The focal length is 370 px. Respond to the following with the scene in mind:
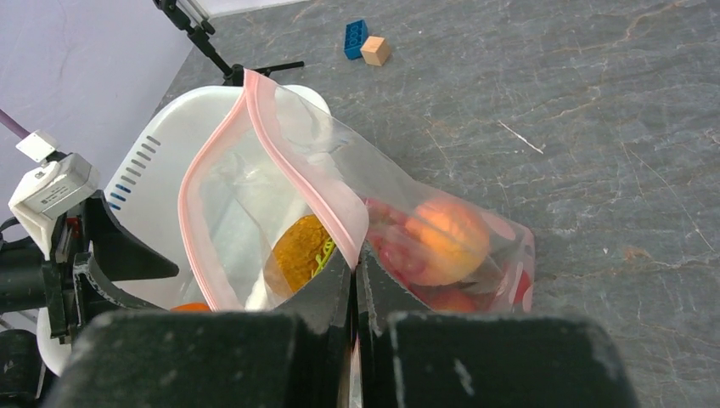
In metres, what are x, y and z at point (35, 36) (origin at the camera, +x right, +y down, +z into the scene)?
(-0.578, -0.301, 0.653)

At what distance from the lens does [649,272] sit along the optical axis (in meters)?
0.32

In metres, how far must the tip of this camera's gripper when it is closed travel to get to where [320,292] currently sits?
0.06

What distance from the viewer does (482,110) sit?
0.46m

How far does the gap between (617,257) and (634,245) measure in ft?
0.06

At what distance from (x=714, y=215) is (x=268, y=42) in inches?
28.15

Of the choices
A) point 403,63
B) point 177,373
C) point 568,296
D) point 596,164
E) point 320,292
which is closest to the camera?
point 177,373

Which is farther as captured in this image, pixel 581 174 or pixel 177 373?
pixel 581 174

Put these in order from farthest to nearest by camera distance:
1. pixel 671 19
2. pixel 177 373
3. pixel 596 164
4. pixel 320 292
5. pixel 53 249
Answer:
1. pixel 671 19
2. pixel 596 164
3. pixel 53 249
4. pixel 320 292
5. pixel 177 373

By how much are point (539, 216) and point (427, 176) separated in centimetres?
13.4

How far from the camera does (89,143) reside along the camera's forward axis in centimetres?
75.0

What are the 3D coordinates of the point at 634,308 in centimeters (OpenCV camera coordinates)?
(23.8, 8.9, 31.3)

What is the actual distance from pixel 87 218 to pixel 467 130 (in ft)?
1.37

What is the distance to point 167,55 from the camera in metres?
0.87

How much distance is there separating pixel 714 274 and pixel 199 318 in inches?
16.28

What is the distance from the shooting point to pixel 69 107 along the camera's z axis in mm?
711

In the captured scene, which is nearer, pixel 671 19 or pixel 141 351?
pixel 141 351

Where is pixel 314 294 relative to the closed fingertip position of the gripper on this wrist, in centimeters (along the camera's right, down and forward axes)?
(-0.9, 0.5, -5.9)

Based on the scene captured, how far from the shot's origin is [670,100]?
1.238 feet

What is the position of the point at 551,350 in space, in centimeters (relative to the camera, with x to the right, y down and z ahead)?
(1.7, 1.3, 3.2)

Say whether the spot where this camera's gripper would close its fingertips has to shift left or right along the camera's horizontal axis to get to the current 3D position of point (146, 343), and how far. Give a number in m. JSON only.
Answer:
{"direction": "left", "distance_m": 0.017}

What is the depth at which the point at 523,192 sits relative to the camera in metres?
0.39

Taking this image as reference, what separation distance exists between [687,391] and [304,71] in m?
0.62

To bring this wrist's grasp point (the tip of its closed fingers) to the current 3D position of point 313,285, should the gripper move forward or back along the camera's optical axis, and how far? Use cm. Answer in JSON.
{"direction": "back", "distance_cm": 5.3}

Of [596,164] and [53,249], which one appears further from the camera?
[596,164]

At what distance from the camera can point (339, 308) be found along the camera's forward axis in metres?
0.08

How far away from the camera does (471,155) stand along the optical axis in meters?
0.44
